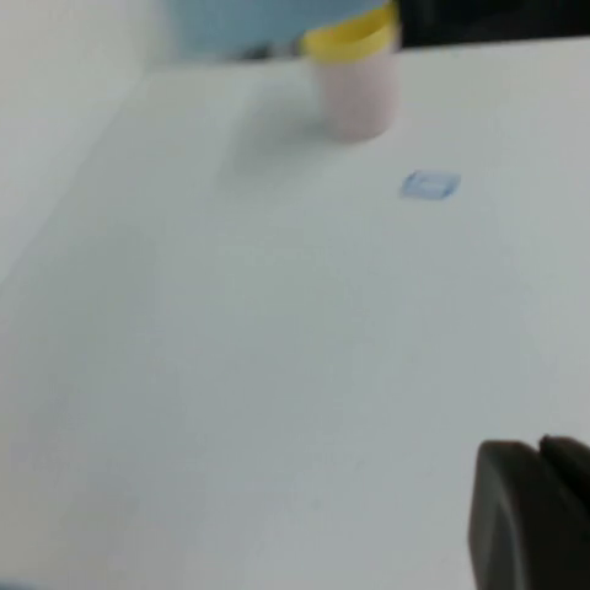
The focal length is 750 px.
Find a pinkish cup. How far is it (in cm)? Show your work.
Location: (352, 52)
Opposite edges: (320, 88), (396, 65)
Span in pixels = √((396 − 320)² + (88 − 65)²) = 79 px
Actual span ≈ 6.7 cm
Depth = focal length × actual span ÷ span in pixels = 750 × 6.7 ÷ 79 = 63.6 cm
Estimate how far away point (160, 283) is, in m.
0.636
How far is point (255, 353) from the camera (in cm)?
55.3
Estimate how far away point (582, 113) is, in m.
0.643
